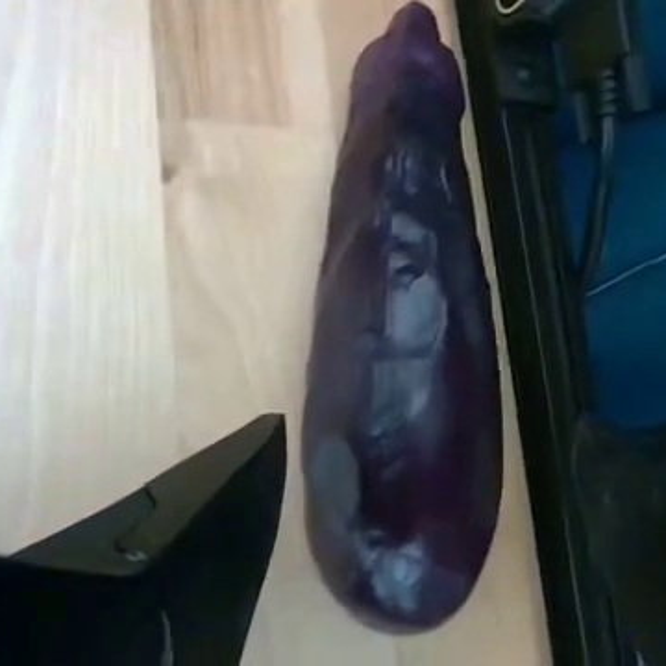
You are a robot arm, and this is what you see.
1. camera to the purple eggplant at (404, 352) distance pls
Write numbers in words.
Thirteen centimetres.
